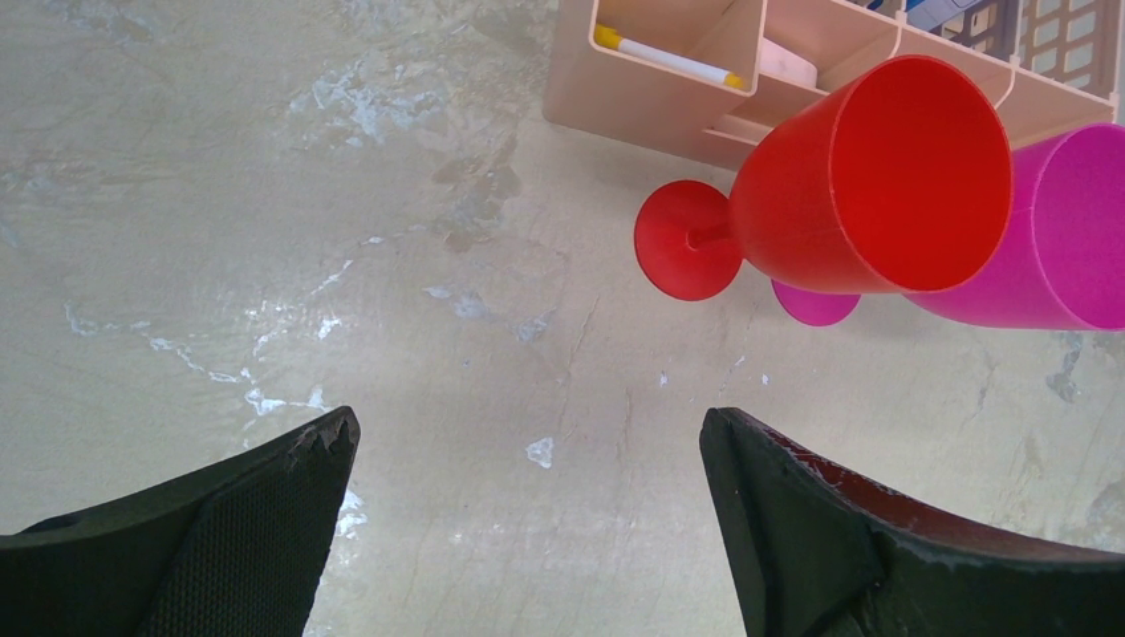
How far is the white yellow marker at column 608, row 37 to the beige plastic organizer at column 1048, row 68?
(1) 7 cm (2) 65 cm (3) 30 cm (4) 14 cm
(3) 30 cm

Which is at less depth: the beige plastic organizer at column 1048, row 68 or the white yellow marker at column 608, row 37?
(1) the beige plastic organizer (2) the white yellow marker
(2) the white yellow marker

